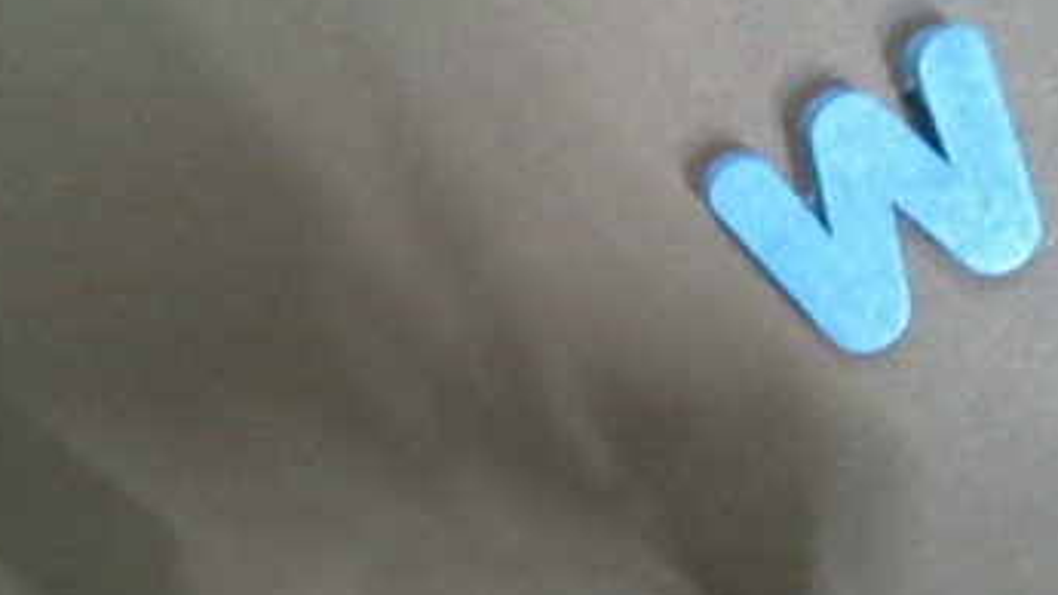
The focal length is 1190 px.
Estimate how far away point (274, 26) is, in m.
0.146
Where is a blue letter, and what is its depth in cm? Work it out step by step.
Pixel: (958, 185)
Edge pixels: (767, 275), (1009, 125)
Size in pixels = √((1009 - 767)² + (275 - 125)²) = 285 px
True size ≈ 3.5 cm
Distance = focal length × true size / size in pixels = 1190 × 3.5 / 285 = 14.6 cm
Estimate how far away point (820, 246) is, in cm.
15.0
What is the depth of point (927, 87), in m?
0.145
